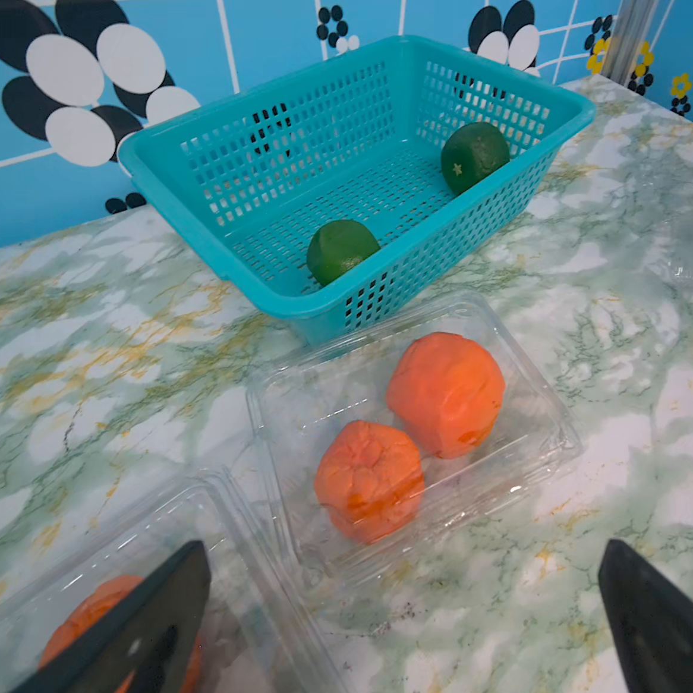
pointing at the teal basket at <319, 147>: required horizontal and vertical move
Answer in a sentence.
The sideways and vertical offset from the gripper's axis to the teal basket is 8.7 cm to the left and 6.1 cm up.
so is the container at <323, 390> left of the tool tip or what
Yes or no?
Yes
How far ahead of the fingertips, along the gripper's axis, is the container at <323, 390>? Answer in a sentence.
Looking down the gripper's axis, the fingertips are behind the container at <323, 390> by 20.2 cm.
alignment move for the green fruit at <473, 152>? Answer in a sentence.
In the plane normal to the approach direction, the tool must move to align with the green fruit at <473, 152> by 7.9 cm to the right and 5.9 cm up.
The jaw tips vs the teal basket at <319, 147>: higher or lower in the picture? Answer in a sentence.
The jaw tips are lower in the picture.
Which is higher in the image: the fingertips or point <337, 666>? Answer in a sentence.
The fingertips are higher in the image.
